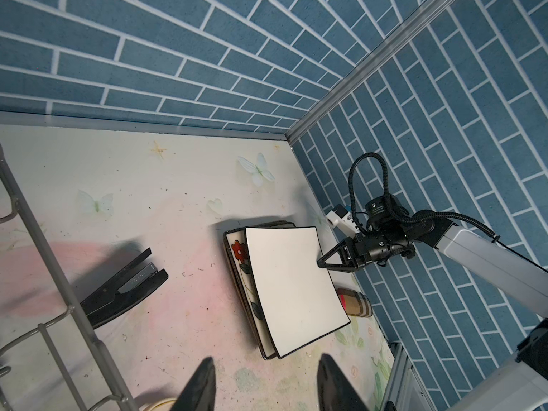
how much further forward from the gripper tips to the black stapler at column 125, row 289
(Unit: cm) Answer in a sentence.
To be level with the black stapler at column 125, row 289, the gripper must still advance 16.1cm.
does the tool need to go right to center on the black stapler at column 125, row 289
No.
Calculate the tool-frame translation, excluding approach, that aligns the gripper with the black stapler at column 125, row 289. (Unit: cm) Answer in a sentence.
Aligning the claw with the black stapler at column 125, row 289 in the gripper's own frame takes 17.0cm to the left and 11.0cm down.
